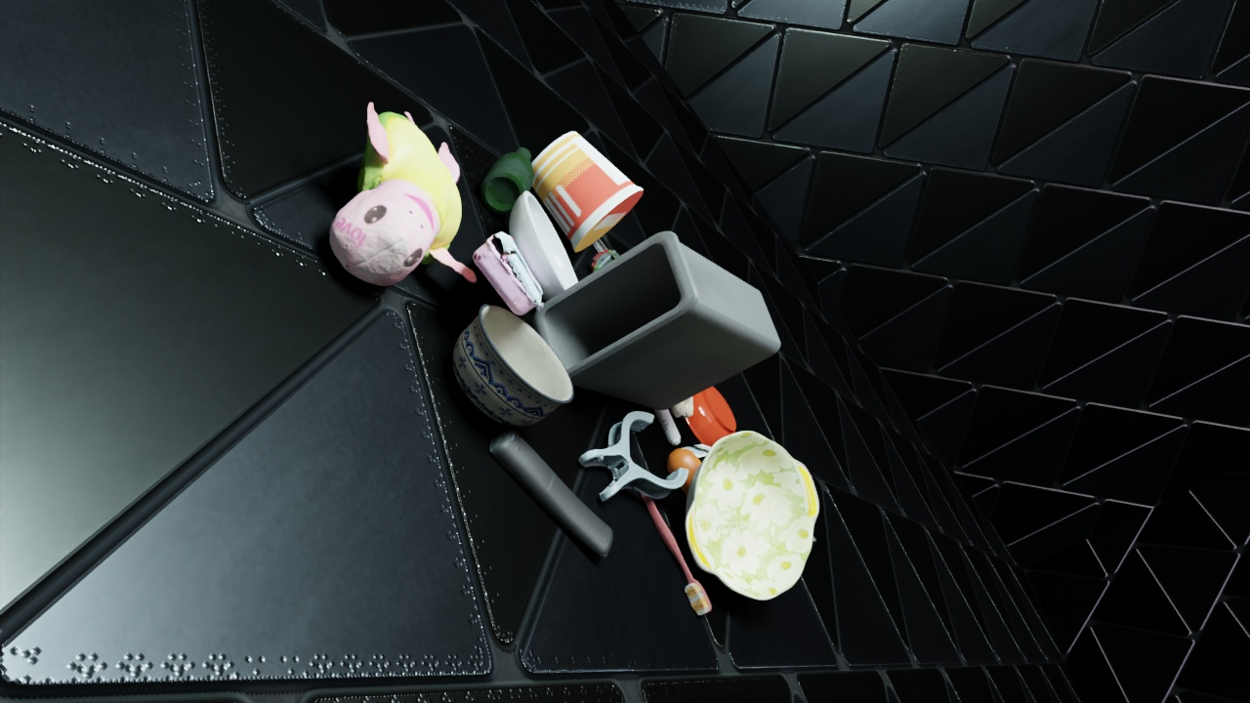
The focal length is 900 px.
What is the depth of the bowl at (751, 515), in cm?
103.9
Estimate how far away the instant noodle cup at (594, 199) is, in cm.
122.6
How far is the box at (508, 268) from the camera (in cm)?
88.9
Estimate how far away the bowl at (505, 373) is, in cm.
80.8
